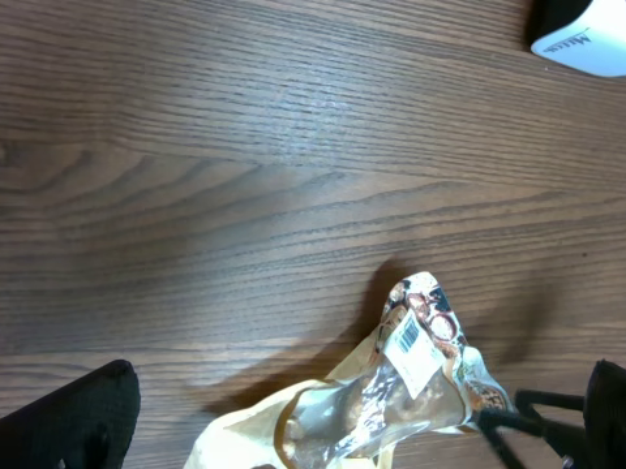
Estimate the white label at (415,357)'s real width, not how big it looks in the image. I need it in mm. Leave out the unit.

30

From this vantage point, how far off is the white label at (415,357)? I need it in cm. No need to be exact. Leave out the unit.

29

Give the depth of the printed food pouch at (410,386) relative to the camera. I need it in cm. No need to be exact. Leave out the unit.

29

